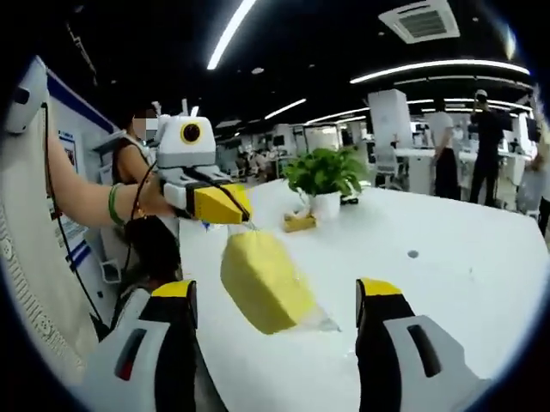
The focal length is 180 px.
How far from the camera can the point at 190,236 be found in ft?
3.08

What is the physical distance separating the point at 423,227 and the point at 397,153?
2.87 metres

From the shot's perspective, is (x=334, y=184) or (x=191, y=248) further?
(x=191, y=248)

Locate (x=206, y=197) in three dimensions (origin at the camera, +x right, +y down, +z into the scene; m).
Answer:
(-0.058, -0.004, 0.143)

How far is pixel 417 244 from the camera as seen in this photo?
1.498 ft

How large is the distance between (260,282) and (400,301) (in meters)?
0.09

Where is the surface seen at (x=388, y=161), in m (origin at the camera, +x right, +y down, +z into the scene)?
(2.126, -0.782, 2.902)

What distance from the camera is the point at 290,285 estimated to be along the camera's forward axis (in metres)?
0.12

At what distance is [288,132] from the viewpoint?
5.85m

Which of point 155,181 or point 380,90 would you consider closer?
point 155,181

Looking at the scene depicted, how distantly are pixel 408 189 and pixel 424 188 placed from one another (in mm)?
362

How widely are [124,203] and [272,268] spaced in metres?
0.29

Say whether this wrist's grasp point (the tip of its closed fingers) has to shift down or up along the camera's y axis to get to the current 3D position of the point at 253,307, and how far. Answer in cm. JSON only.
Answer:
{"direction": "down", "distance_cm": 3.3}

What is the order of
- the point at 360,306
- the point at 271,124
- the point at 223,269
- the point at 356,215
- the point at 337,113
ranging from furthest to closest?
the point at 271,124
the point at 337,113
the point at 356,215
the point at 223,269
the point at 360,306

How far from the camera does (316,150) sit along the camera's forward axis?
2.341 feet

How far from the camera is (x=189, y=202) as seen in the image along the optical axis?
156 mm

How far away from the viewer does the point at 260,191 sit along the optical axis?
1.67 meters

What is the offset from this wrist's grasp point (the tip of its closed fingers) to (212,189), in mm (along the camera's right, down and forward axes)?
(-67, -67, 25)

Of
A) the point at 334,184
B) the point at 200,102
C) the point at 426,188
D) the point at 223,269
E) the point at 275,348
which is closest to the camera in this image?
the point at 223,269

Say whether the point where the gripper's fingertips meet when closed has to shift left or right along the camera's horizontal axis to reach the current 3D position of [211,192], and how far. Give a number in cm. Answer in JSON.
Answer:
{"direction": "left", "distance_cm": 6.6}

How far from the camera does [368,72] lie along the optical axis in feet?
9.54

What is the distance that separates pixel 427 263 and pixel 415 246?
94 millimetres

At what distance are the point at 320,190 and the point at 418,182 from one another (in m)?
2.81

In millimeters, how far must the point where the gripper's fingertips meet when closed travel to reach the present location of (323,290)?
346

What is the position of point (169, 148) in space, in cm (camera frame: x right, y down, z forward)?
(-12.8, -6.6, 18.4)

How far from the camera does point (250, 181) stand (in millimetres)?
6038

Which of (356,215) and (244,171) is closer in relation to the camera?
(356,215)
